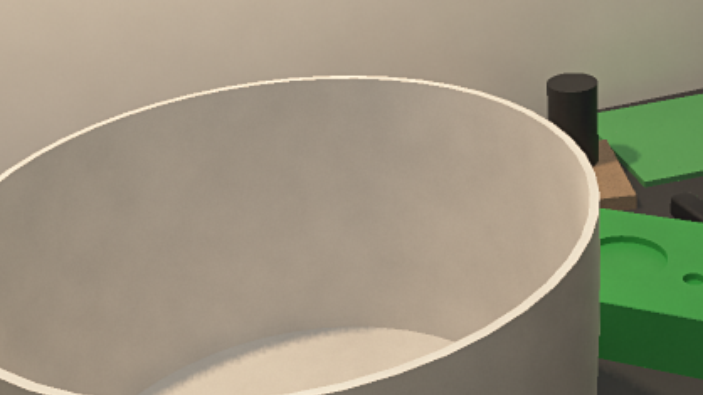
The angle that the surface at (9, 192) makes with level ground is 90°.
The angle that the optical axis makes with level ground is 28°.
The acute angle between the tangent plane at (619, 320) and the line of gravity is 0°.
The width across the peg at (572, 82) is 0.031 m.
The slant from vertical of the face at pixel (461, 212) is 2°.
